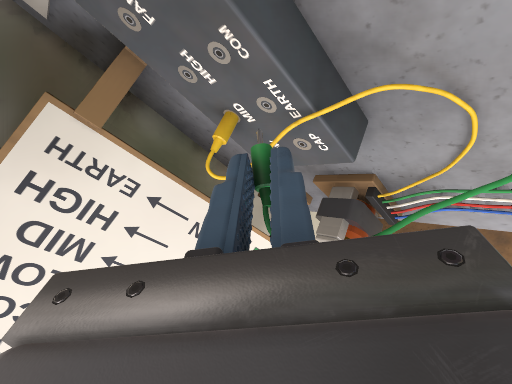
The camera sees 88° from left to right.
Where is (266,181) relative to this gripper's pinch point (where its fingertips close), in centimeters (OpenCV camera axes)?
(0.2, 0.9, -0.7)

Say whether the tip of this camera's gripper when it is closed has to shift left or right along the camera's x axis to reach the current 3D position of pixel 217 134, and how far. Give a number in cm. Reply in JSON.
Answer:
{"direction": "left", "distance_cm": 3.5}

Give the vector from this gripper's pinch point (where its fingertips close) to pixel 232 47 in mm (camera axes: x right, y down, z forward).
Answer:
(-18, -72, 9)

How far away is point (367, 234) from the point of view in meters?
0.323

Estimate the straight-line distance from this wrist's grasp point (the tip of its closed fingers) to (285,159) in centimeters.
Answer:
2.4

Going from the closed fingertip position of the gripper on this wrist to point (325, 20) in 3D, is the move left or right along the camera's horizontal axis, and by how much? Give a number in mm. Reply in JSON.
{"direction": "right", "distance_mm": 41}

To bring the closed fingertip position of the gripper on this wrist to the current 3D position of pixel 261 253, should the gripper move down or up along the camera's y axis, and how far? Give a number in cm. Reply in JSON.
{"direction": "down", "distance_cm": 3.0}

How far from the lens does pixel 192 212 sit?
325mm

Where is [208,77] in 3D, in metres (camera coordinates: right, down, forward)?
(-0.035, -0.084, 0.195)

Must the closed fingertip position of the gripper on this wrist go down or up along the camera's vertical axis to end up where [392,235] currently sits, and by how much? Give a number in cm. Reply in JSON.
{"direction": "down", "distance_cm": 2.5}

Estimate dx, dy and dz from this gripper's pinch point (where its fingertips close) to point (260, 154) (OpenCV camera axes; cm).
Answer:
(-0.1, -0.6, -0.1)

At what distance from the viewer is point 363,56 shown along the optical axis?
0.181 m

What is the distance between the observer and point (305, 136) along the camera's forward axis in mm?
213

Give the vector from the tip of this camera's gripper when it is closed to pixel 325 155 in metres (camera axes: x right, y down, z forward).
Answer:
(0.055, -0.016, 0.074)

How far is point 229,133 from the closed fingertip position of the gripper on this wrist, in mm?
82

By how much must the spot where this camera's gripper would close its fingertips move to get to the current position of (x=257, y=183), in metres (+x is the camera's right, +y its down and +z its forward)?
(-0.003, 0.010, -0.005)

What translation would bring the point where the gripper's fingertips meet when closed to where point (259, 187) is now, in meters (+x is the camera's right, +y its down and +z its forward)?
(-0.002, 0.012, -0.005)

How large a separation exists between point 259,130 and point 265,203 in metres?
0.047
